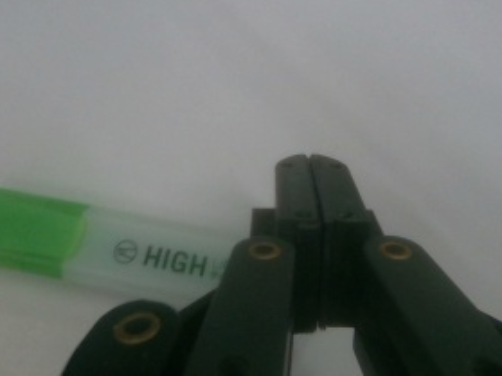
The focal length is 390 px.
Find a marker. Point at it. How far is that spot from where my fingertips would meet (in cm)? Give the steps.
Where the fingertips would meet: pixel (303, 190), depth ≈ 11.2 cm
Marker: pixel (143, 256), depth ≈ 12.1 cm
Forward = object depth - fingertip depth = 12.1 - 11.2 = 0.9 cm
Right of the fingertips ≈ -4.9 cm
Down from the fingertips ≈ 2.1 cm
Distance = √(forward² + right² + down²) = √(0.9² + (-4.9)² + 2.1²) = 5.4 cm
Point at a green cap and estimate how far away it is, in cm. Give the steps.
Pixel: (11, 229)
Edges: (5, 265), (20, 192)
Apparent size = √((20 - 5)² + (265 - 192)²) = 75 px
Actual size ≈ 2.3 cm
Distance = focal length × actual size / apparent size = 390 × 2.3 / 75 = 12.0 cm
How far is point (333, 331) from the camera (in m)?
0.119
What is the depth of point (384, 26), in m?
0.182
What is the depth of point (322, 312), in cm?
8.2
